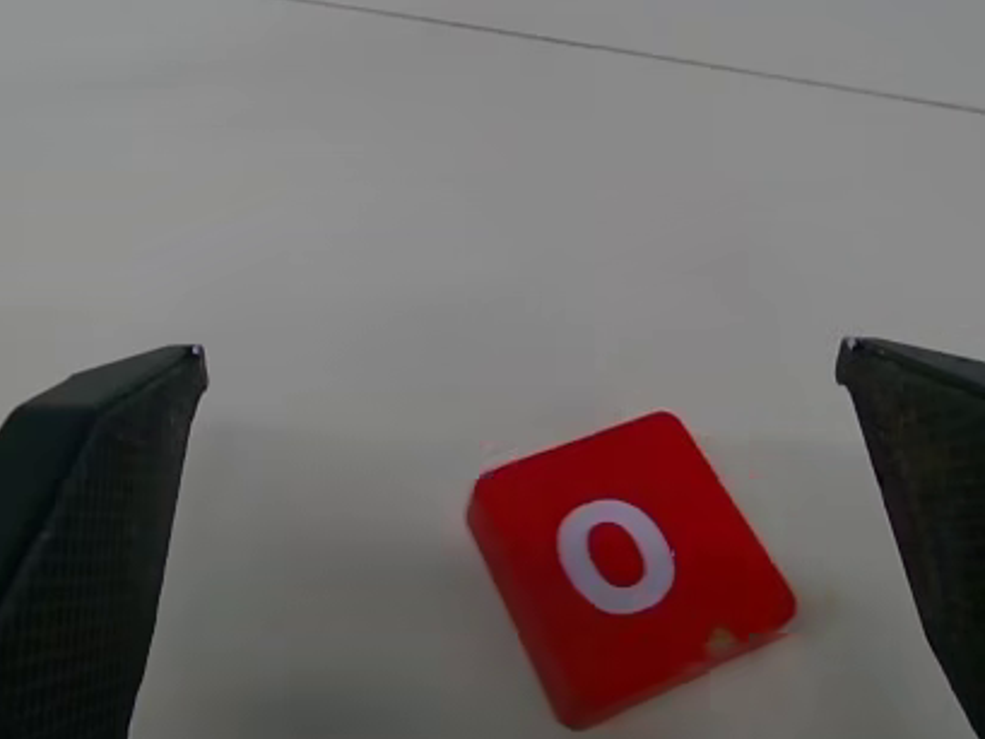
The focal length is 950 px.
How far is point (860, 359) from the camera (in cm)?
9.9
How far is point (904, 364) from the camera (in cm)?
9.1
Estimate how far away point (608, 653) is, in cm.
12.0
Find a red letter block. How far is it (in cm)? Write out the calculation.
Pixel: (636, 581)
Endpoints: (576, 444), (686, 680)
Size in pixels = sqrt((686 - 576)^2 + (680 - 444)^2) = 260 px
True size ≈ 3.4 cm
Depth = focal length * true size / size in pixels = 950 * 3.4 / 260 = 12.4 cm
